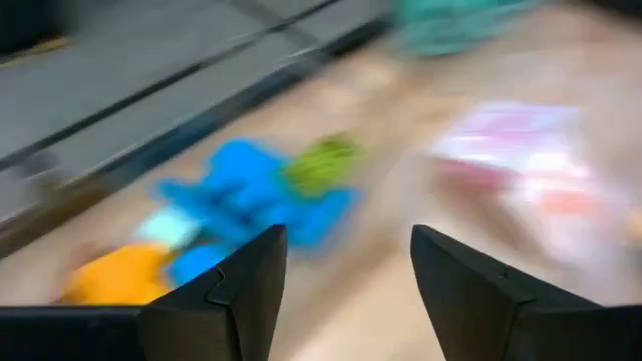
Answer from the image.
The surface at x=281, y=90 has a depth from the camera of 38.5 centimetres.
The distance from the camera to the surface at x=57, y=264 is 26.6 centimetres.
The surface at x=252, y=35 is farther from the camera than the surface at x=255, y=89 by 169.2 centimetres.
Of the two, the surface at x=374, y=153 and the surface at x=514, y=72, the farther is the surface at x=514, y=72.
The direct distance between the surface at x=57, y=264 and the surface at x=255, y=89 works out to 24.7 centimetres.
